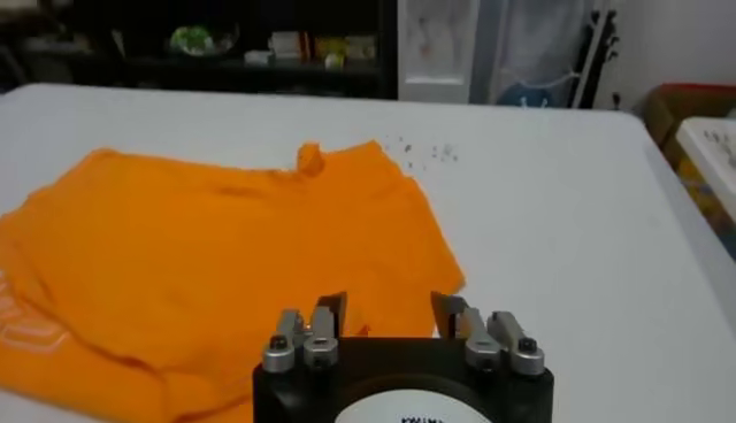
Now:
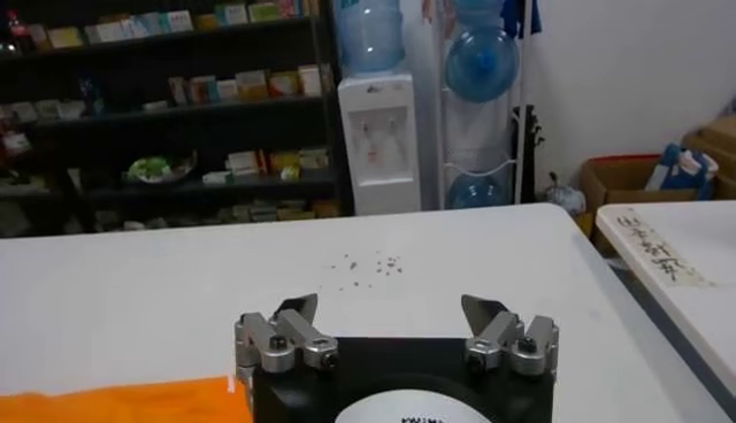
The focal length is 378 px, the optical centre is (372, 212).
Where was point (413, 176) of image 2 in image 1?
[464, 79]
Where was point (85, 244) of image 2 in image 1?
[141, 99]
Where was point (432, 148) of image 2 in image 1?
[489, 51]
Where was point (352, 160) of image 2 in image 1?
[402, 53]
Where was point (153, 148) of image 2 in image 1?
[196, 18]
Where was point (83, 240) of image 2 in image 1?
[139, 96]
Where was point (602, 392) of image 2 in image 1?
[648, 291]
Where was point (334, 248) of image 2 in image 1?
[388, 130]
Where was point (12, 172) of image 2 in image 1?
[60, 27]
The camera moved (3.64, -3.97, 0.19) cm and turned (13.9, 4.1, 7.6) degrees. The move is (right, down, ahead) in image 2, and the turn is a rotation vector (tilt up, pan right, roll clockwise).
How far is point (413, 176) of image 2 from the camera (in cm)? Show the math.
In image 1: (464, 79)
Lens distortion: small
Corrected for the turn = (464, 79) rotated by (-13.9, -4.1, -7.6) degrees = (420, 168)
Parallax in y = 168 − 176 = -8 px, too small to triangulate
Depth ≈ 165.1 cm
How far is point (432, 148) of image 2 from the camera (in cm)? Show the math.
In image 1: (489, 51)
Lens distortion: small
Corrected for the turn = (489, 51) rotated by (-13.9, -4.1, -7.6) degrees = (438, 142)
Parallax in x = 438 − 432 = 6 px, too small to triangulate
Depth ≈ 194.0 cm
